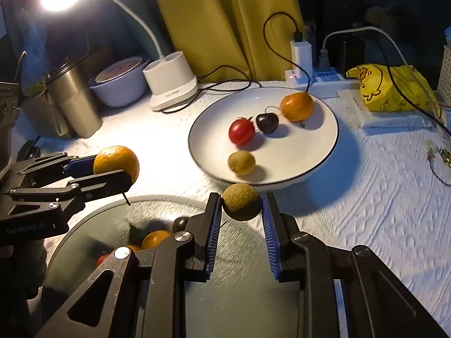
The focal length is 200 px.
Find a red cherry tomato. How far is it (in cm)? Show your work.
Position in the image: (242, 129)
Endpoints: (231, 141), (251, 122)
Span in pixels = sqrt((251 - 231)^2 + (141 - 122)^2) = 28 px
Actual span ≈ 3.2 cm
Depth = focal length * actual span / span in pixels = 200 * 3.2 / 28 = 22.9 cm
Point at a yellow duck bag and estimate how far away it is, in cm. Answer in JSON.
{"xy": [379, 93], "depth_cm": 21.3}
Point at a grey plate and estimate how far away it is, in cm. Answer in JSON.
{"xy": [242, 313], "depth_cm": 11.4}
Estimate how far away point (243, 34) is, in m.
0.329
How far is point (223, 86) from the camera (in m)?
0.394
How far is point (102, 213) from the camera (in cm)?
20.1
